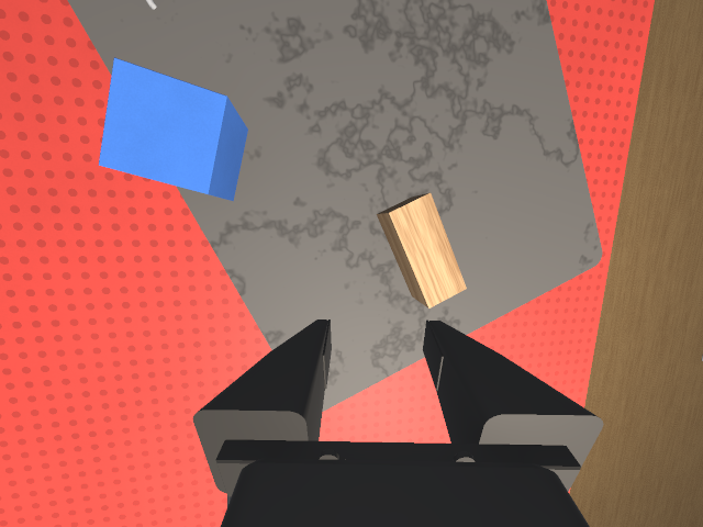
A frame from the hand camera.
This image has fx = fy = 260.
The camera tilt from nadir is 13 deg.
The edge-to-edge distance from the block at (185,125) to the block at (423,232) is 8.9 cm.
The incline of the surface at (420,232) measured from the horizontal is 0 deg.
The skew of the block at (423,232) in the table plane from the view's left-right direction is 65 deg.
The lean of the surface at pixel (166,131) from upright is 90 deg.
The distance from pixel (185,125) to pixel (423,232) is 12.9 cm.
